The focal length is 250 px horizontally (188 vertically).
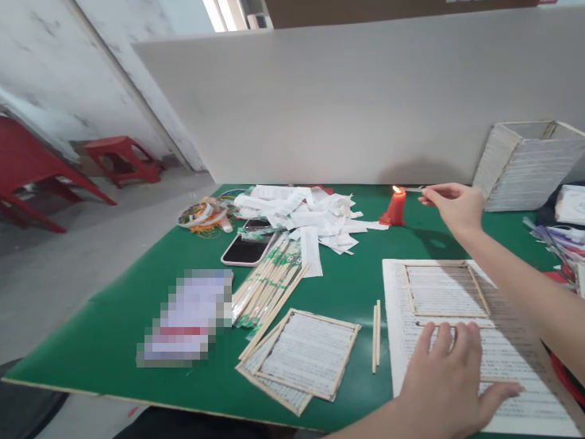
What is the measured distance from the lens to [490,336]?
10.93 inches

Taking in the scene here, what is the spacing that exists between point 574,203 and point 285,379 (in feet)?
2.061

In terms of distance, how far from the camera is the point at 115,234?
1993 millimetres

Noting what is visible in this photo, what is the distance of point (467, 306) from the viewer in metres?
0.314

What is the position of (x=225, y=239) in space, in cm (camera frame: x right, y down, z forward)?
(-13.2, 5.4, 56.1)

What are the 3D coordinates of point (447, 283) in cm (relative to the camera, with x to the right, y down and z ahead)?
(24.0, 13.3, 35.1)

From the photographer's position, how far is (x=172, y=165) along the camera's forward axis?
3.028m

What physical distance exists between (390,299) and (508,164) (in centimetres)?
37.8

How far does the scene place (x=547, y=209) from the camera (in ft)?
1.386

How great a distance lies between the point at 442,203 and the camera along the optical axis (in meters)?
0.342

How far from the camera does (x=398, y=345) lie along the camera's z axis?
0.297 metres

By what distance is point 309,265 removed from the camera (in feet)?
1.468

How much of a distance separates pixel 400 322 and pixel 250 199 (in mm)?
410

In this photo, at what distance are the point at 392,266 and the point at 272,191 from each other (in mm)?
337

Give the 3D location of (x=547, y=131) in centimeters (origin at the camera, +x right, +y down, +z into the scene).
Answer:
(50.9, -23.8, 41.0)

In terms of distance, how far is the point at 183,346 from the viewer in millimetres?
363

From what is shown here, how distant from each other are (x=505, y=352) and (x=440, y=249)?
22.0 cm
